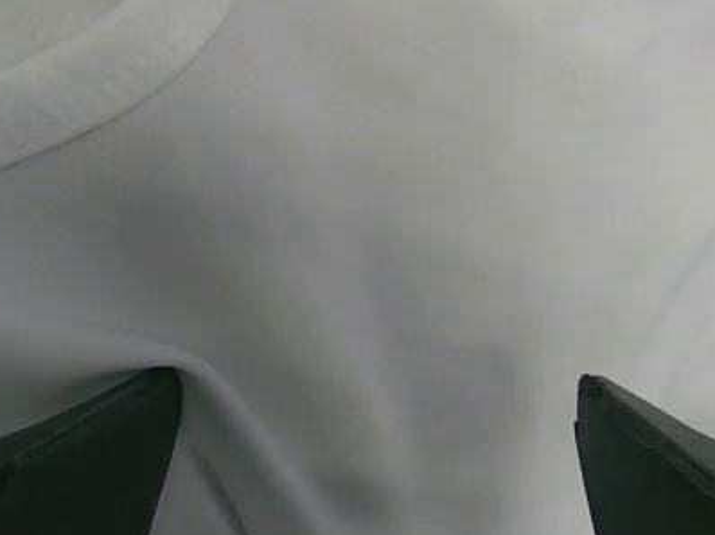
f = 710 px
quick q: the point at (412, 446) under 30 centimetres from the cam? Yes.
How far is the point at (450, 35) from where the picture was taken? A rough figure will do. Say it as you would aloud. Seventeen centimetres.
What's the distance from my viewpoint to the point at (656, 385)? A rough figure will do. Say it as you would aloud. Twenty-three centimetres.
